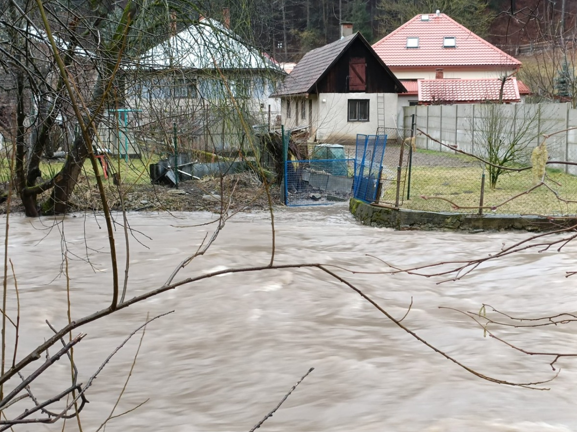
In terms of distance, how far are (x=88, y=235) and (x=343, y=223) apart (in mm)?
4757

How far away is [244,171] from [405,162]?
23.8ft

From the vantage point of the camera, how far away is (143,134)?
6159mm

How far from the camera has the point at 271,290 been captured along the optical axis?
841cm

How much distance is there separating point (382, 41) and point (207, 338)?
3662 centimetres

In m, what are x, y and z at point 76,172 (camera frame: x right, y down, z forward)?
(-4.14, -0.86, 12.91)

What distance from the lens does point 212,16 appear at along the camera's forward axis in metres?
10.8

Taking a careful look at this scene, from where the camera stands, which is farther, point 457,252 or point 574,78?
point 574,78

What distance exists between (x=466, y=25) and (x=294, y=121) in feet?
49.3

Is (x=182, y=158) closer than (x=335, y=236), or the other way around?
(x=335, y=236)

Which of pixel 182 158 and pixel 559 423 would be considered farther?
pixel 182 158

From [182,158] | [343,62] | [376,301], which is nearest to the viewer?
[376,301]

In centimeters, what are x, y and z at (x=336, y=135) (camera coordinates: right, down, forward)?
(222, -371, 3031)

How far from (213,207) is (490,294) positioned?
8.02m

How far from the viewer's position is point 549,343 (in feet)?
20.8

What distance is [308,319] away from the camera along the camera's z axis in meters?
7.34

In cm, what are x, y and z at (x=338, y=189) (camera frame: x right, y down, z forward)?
(121, -64, 1603)

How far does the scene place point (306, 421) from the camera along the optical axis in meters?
4.97

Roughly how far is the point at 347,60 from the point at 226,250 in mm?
22938

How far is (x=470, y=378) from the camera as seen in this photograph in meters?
5.64

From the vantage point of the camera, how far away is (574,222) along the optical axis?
9494mm

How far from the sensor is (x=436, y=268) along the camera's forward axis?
9231 millimetres

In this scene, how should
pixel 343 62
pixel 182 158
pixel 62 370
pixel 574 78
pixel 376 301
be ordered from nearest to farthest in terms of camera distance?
1. pixel 62 370
2. pixel 376 301
3. pixel 182 158
4. pixel 574 78
5. pixel 343 62
